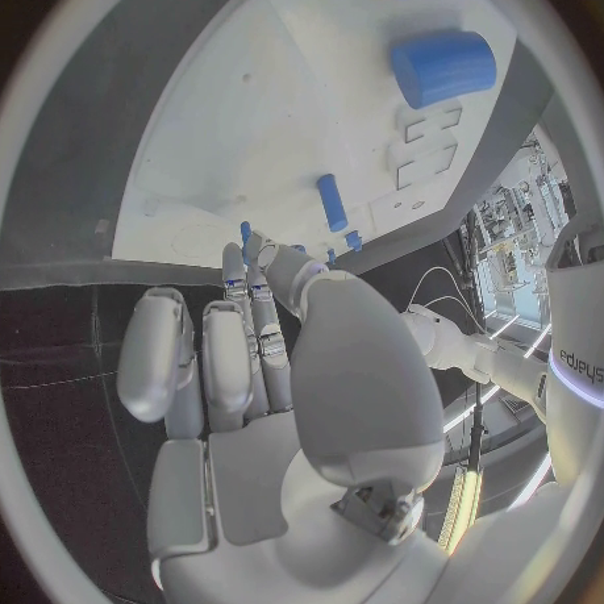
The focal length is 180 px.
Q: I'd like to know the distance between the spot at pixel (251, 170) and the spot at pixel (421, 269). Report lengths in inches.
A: 31.1
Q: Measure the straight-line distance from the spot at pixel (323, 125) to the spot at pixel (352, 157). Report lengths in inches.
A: 1.9
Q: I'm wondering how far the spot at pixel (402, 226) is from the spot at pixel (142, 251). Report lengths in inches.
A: 18.3
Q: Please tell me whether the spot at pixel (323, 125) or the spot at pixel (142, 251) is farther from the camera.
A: spot at pixel (142, 251)
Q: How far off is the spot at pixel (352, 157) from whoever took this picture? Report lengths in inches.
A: 5.5
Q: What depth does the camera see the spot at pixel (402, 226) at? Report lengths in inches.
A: 13.9
